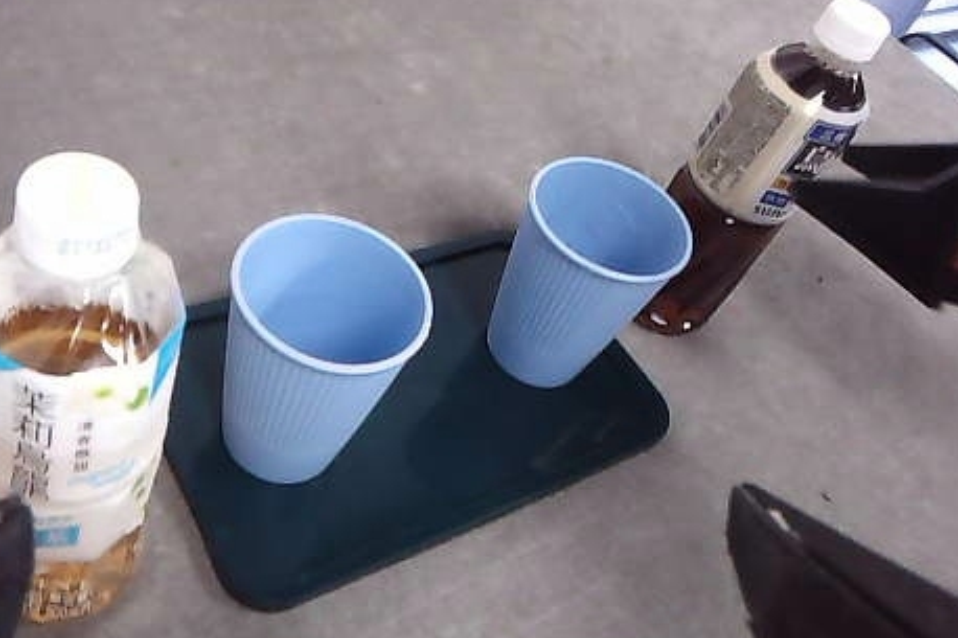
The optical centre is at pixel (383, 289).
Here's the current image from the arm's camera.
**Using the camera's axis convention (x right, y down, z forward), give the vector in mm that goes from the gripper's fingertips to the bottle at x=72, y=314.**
(-86, -23, 136)

